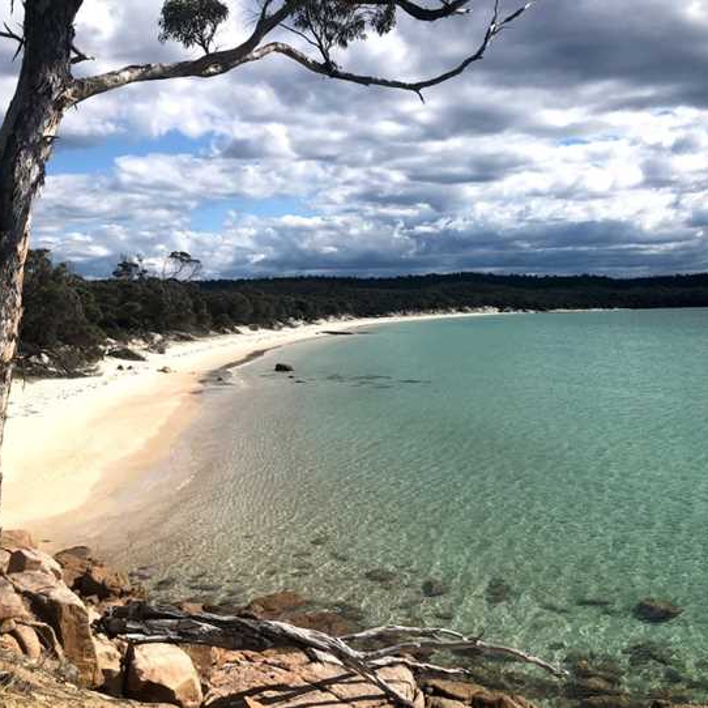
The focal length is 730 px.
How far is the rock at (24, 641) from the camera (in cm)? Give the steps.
Edges: (15, 623), (40, 658)
Actual size ≈ 31.1 cm
Apparent size = sqrt((40 - 15)^2 + (658 - 623)^2) = 43 px
Distance from the camera = focal length * actual size / apparent size = 730 * 31.1 / 43 = 528.0 cm
